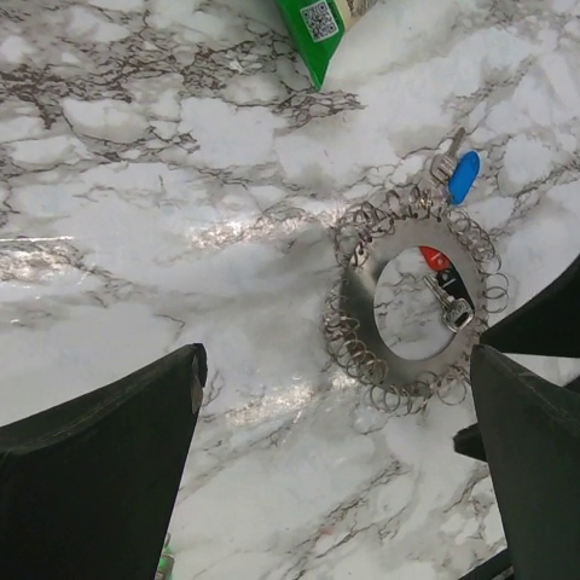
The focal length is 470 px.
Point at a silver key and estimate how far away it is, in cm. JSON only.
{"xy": [458, 313], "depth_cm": 37.3}
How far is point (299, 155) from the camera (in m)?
0.31
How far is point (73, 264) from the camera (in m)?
0.24
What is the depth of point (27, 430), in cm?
8.0
